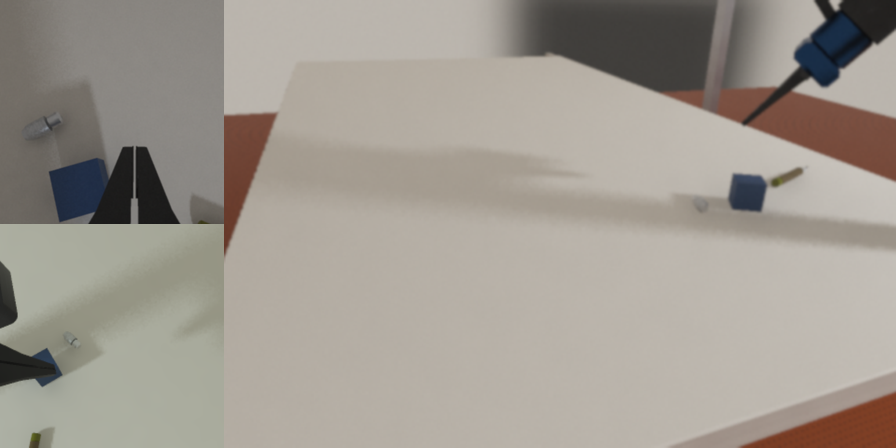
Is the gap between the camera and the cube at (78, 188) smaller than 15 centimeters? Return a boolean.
False
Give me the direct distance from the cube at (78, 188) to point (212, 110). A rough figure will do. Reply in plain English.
Going straight from the cube at (78, 188) to point (212, 110) covers 14 centimeters.
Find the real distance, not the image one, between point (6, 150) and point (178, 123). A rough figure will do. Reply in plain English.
The Euclidean distance from point (6, 150) to point (178, 123) measures 17 centimeters.
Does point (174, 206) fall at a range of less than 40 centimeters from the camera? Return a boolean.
True
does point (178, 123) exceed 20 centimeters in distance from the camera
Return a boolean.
True
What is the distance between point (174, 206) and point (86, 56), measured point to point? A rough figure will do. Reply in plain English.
The distance separating point (174, 206) and point (86, 56) is roughly 17 centimeters.
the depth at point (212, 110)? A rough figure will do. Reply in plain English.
Point (212, 110) appears at a camera distance of 27 centimeters.
